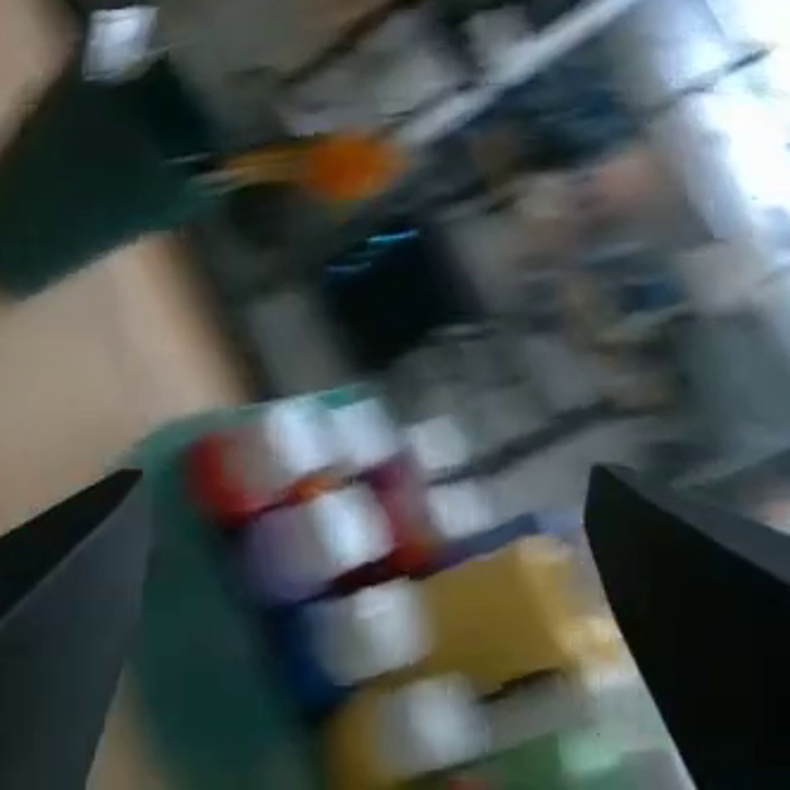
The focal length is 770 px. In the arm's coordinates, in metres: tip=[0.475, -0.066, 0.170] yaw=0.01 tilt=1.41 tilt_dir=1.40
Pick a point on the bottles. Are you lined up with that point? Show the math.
Bottles: at (348, 607)
Where the gripper would land if lowered straight down: left of the image
Error right in the image ≈ 0.101 m
Error up in the image ≈ 0.082 m
Image right, in the arm's axes = (cos(yaw), sin(yaw)) = (cos(0.01), sin(0.01)) = (1.000, 0.010)
Image up, in the arm's axes = (-sin(yaw), cos(yaw)) = (-0.010, 1.000)
Move = error right × image right + error up × image up = 0.101 × (1.000, 0.010) + 0.082 × (-0.010, 1.000) = (0.100, 0.083) m
New position = tip + move = (0.475, -0.066) + (0.100, 0.083) = (0.575, 0.017) m
Distance to move = √(0.100² + 0.083²) = 0.130 m
Lined up (within 0.02 m)? 0.130 ≥ 0.02, so no
